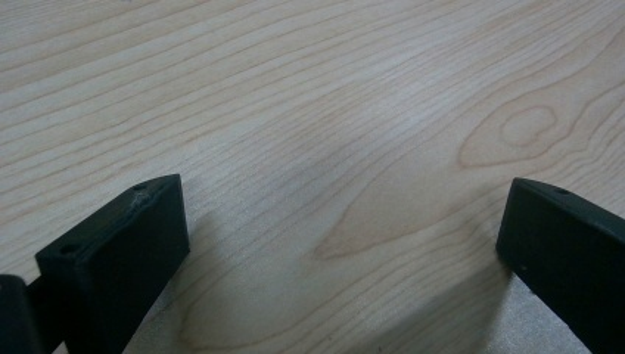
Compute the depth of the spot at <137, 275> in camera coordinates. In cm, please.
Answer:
6.5 centimetres or so.
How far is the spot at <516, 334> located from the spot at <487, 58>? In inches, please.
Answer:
Looks like 3.9 inches.
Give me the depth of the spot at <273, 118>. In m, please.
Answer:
Somewhere near 0.115 metres.
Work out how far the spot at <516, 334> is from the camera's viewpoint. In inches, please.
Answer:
Somewhere near 3.4 inches.
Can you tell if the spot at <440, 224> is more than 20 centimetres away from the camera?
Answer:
No
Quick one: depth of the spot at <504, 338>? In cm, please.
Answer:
I'd say 8.6 centimetres.
